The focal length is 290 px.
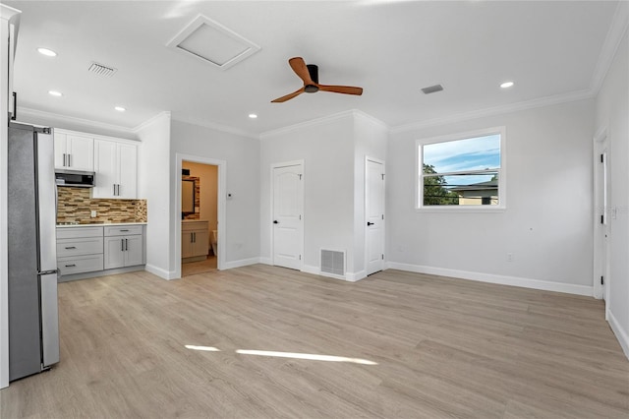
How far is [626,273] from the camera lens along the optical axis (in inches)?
98.5

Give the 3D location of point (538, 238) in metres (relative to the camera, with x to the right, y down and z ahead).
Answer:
(3.31, 0.43, 4.36)

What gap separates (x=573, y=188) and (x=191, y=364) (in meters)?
5.16

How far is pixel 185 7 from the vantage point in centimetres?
238

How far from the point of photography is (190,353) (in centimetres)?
243

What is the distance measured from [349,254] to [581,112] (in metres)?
3.84

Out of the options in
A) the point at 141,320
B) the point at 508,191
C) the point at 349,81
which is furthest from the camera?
the point at 508,191

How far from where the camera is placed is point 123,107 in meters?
4.71

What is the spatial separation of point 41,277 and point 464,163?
5.61 metres

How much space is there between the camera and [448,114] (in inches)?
197

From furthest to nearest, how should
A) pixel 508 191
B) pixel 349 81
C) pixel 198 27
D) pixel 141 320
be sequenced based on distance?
1. pixel 508 191
2. pixel 349 81
3. pixel 141 320
4. pixel 198 27

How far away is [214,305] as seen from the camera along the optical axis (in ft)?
11.9

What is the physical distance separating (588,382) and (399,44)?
10.3 ft

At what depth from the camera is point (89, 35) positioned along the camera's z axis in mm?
2762

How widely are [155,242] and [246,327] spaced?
3202mm

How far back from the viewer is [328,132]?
5.20 metres

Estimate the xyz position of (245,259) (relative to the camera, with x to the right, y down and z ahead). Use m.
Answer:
(-1.43, 1.02, 6.07)

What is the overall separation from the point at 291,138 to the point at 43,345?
463 centimetres

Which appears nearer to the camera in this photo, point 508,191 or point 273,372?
point 273,372

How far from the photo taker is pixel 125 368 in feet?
7.23

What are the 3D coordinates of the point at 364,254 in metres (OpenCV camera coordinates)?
(0.86, 0.78, 5.13)

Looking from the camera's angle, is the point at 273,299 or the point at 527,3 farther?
the point at 273,299

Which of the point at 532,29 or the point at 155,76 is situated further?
the point at 155,76
